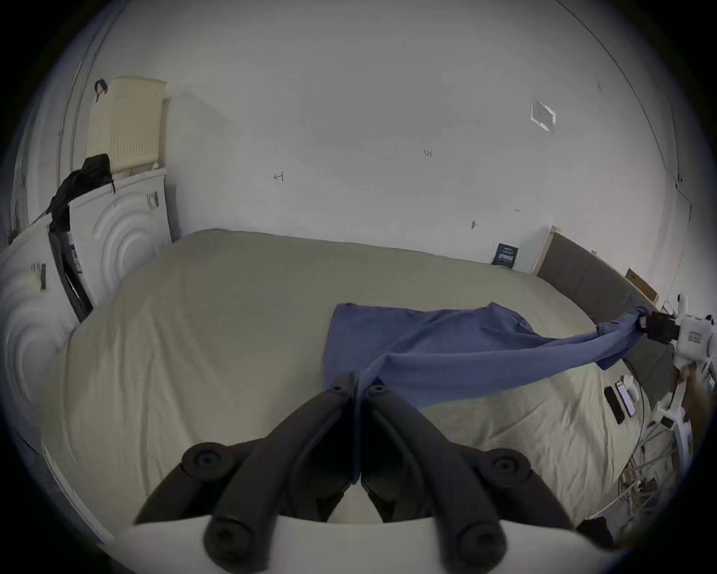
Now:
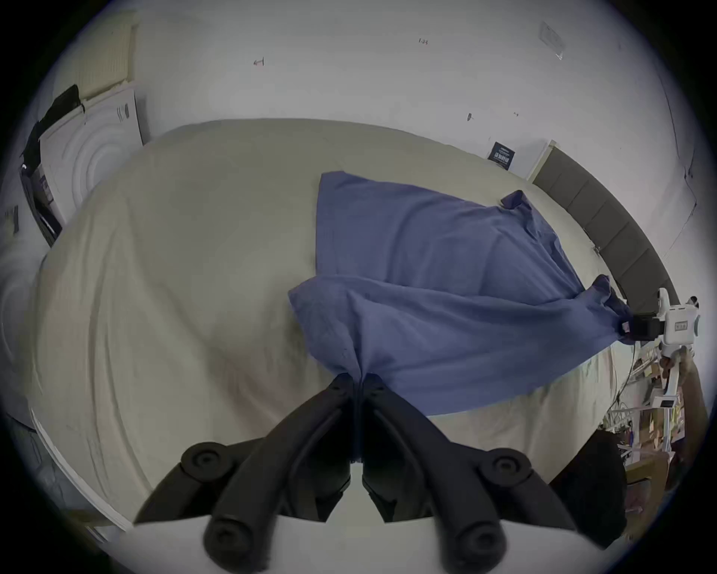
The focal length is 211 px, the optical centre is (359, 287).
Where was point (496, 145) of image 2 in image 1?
[500, 246]
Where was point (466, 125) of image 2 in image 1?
[469, 234]
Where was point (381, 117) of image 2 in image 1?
[390, 237]
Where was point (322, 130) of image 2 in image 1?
[335, 263]
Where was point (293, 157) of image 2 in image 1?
[307, 314]
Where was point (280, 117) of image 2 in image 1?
[297, 235]
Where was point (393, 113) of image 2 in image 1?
[400, 232]
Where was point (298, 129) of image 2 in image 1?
[313, 263]
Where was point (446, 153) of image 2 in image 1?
[450, 274]
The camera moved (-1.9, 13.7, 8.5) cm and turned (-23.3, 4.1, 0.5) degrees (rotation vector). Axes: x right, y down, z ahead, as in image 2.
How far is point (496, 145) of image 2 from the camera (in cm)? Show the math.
Match in image 1: (500, 246)
Lens distortion: too large to triangulate
Depth ≈ 82.5 cm
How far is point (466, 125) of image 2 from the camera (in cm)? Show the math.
Match in image 1: (469, 234)
Lens distortion: too large to triangulate
Depth ≈ 75.7 cm
